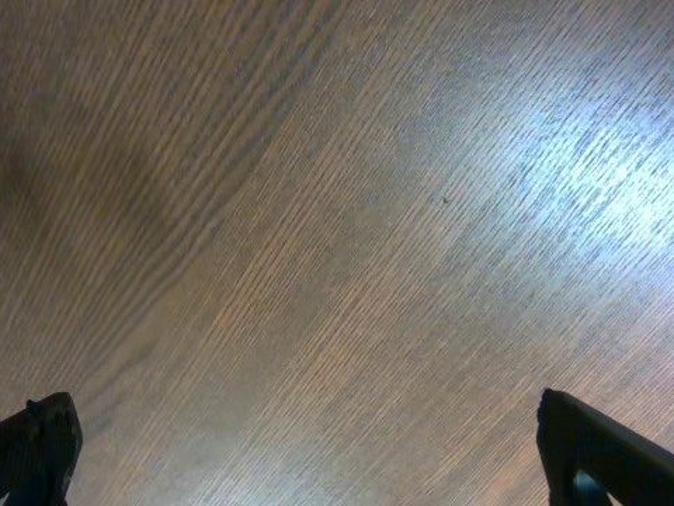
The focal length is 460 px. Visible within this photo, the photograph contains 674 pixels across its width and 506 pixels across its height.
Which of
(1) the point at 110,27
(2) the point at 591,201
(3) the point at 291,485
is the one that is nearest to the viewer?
(1) the point at 110,27

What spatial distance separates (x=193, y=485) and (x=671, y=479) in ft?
0.837

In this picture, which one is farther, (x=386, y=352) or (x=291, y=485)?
(x=291, y=485)

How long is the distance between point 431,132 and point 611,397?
0.621ft

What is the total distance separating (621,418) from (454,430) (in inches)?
3.90

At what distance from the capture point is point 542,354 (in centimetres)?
25.5

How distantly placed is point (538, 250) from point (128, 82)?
0.203m

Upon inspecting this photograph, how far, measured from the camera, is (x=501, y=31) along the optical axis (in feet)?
0.633

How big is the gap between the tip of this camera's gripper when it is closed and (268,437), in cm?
17.5

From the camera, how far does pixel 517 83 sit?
0.201 meters

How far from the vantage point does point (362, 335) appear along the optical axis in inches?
9.31

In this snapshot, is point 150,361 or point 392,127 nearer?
point 392,127

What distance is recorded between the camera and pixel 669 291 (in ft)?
0.821

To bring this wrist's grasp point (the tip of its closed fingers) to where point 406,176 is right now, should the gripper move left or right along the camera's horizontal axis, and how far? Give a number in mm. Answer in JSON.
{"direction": "right", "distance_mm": 39}

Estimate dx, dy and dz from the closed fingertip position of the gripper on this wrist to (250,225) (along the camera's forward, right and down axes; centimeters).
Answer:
(11.4, -3.2, -4.7)

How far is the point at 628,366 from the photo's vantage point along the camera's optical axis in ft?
0.870

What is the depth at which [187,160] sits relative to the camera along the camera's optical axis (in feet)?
0.636

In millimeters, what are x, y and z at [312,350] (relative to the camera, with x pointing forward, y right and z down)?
(236, -13, 50)

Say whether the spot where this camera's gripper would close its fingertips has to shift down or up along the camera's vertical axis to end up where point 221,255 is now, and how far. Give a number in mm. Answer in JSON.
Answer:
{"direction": "up", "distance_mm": 33}

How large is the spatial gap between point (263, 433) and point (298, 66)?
0.191 metres

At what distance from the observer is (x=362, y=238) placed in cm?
21.7

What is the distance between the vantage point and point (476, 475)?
28.2 centimetres

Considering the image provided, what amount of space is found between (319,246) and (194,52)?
3.91 inches

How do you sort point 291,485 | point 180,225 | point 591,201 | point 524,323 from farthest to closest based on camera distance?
point 291,485 > point 524,323 > point 591,201 > point 180,225

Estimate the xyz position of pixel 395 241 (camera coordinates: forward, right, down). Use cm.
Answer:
(22.0, 2.7, -0.6)

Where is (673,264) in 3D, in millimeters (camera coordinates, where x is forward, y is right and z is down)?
(244, 169, 6)

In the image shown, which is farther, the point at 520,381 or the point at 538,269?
the point at 520,381
